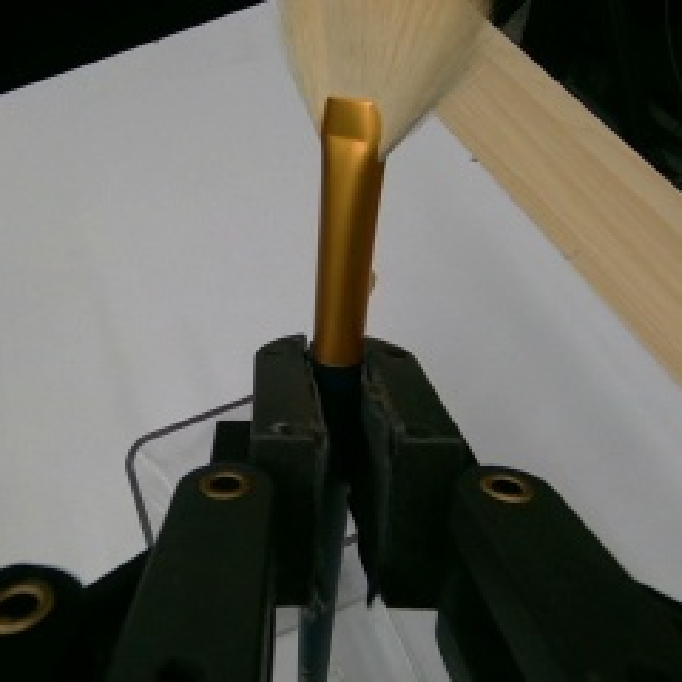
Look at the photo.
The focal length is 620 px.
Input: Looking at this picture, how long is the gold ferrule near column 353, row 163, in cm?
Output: 3.7 centimetres or so.
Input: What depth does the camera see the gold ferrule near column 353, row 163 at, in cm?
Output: Maybe 8.1 centimetres.
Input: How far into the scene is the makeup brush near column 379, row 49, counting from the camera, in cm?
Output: I'd say 7.8 centimetres.
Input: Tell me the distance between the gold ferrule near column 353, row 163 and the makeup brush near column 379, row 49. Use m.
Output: That's roughly 0.014 metres.
